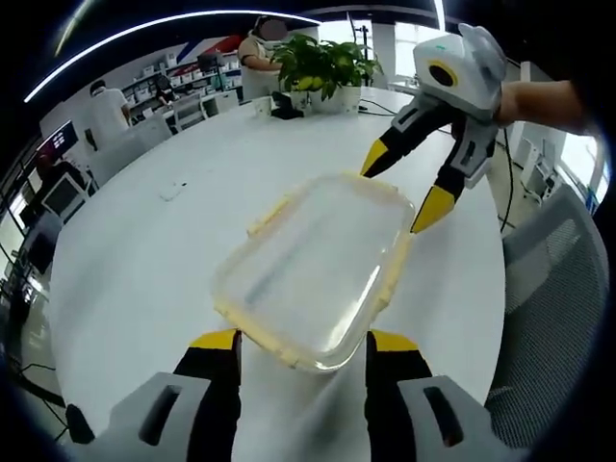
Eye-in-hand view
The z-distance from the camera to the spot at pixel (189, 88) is 131.4in.
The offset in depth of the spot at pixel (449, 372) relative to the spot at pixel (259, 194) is -7.4in.
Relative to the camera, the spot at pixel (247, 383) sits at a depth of 5.4in.
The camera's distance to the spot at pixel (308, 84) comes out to 19.9in.
